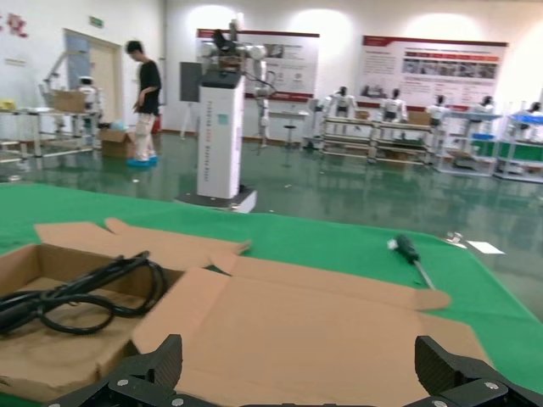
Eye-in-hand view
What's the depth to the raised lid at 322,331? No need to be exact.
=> It's roughly 0.35 m from the lens.
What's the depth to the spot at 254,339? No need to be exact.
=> It's roughly 0.33 m from the lens.
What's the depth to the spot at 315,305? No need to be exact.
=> It's roughly 0.39 m from the lens.
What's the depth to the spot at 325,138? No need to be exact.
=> It's roughly 6.19 m from the lens.
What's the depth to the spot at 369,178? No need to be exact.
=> It's roughly 4.94 m from the lens.
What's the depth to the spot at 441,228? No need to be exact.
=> It's roughly 3.24 m from the lens.
